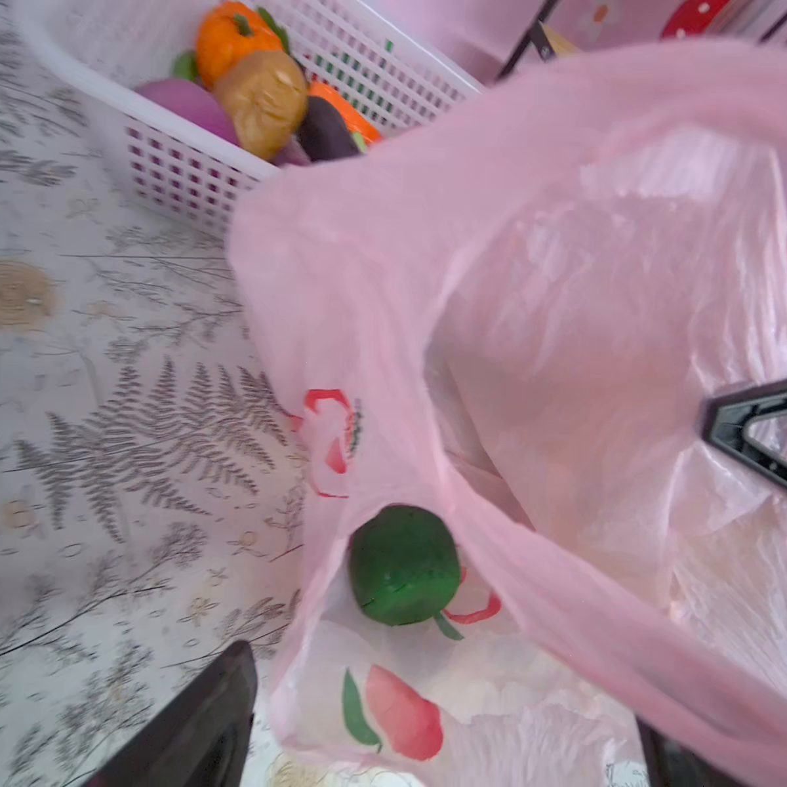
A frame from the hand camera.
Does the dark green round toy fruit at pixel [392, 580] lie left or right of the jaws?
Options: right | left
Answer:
left
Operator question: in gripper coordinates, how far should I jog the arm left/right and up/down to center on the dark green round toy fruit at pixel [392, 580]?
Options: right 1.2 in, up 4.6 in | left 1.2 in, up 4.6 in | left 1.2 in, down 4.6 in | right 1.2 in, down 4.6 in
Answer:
left 1.2 in, down 4.6 in
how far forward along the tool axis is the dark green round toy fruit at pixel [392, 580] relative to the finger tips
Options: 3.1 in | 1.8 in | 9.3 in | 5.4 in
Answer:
5.4 in
